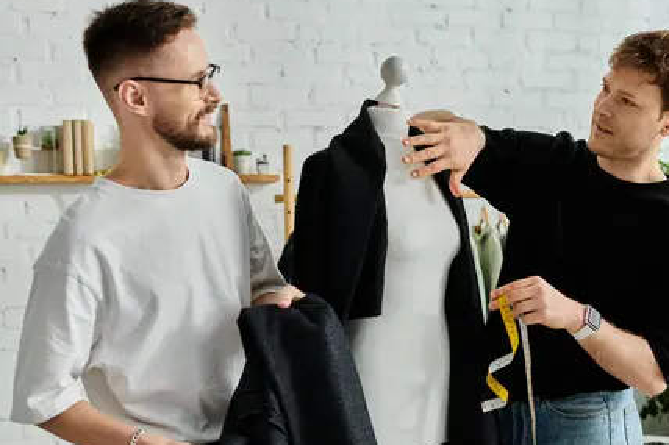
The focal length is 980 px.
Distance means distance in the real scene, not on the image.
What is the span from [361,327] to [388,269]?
122 mm

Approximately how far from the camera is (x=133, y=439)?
1.56 meters

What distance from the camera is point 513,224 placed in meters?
2.14

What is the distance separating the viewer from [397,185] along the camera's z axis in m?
1.91

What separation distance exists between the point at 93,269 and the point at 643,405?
146 inches

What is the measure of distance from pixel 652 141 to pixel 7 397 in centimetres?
284

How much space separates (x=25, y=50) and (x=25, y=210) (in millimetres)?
624

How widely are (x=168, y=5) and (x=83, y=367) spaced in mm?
634

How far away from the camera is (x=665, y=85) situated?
1.96m

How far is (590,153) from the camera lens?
2112 mm

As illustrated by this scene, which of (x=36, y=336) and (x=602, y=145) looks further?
(x=602, y=145)

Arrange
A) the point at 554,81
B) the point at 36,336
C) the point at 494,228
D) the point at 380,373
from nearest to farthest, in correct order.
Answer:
1. the point at 36,336
2. the point at 380,373
3. the point at 494,228
4. the point at 554,81

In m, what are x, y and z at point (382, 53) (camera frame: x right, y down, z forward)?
(0.21, -0.74, 4.31)

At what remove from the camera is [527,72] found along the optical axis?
4.53 m

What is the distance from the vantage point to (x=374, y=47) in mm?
4302

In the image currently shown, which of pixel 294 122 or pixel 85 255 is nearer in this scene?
pixel 85 255

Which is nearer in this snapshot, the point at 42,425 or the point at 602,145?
the point at 42,425

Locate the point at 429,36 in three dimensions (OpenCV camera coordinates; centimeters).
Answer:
(42, -83, 439)

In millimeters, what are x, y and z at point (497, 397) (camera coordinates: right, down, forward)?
(321, 344, 1907)

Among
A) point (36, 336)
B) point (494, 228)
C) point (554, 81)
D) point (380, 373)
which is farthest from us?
point (554, 81)

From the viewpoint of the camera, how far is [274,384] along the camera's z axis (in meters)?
1.62

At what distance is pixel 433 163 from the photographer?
6.23 ft

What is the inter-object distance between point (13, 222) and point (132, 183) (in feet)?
7.80
